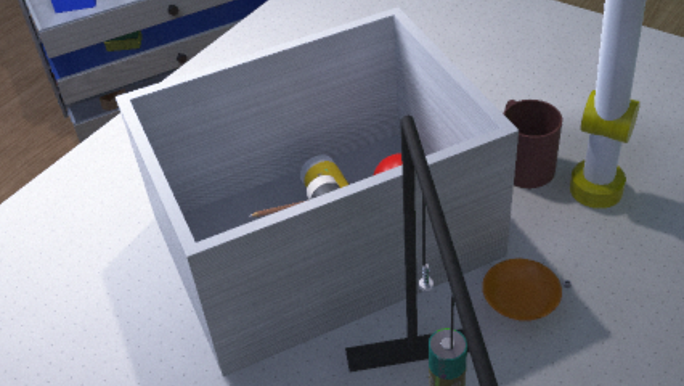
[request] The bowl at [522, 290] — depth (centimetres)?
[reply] 108.1
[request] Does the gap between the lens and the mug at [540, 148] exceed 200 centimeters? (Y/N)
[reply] N.
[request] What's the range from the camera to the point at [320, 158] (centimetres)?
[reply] 120.7
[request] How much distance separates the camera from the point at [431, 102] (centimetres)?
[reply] 114.7
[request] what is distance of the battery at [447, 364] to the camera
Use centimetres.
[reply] 71.3
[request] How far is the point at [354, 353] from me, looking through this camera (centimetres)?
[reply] 102.3
